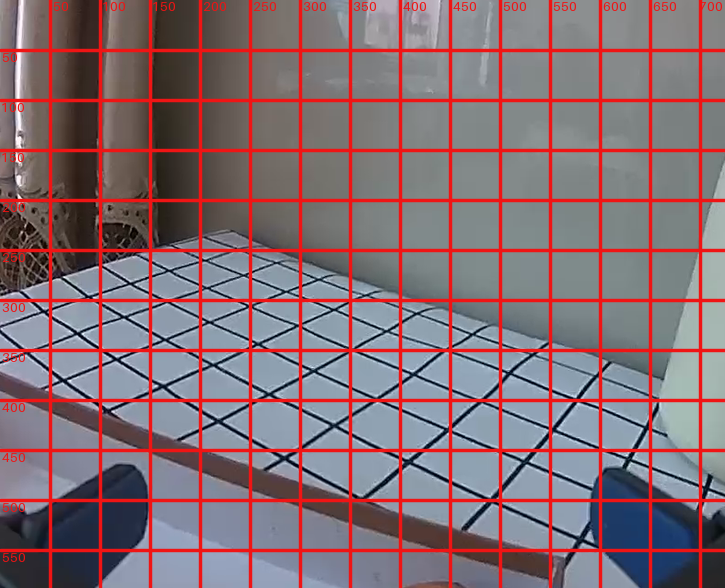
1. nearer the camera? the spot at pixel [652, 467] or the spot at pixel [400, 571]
spot at pixel [400, 571]
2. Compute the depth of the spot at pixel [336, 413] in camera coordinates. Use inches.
14.7
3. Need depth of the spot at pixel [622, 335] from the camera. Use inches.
18.2
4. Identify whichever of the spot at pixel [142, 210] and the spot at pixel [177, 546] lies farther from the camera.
spot at pixel [142, 210]
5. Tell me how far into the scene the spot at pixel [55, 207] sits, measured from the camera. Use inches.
24.6
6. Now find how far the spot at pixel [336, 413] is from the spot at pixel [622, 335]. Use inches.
8.7
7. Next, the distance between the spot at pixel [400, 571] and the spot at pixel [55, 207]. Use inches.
21.2
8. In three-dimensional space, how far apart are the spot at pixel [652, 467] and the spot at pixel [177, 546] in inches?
9.7
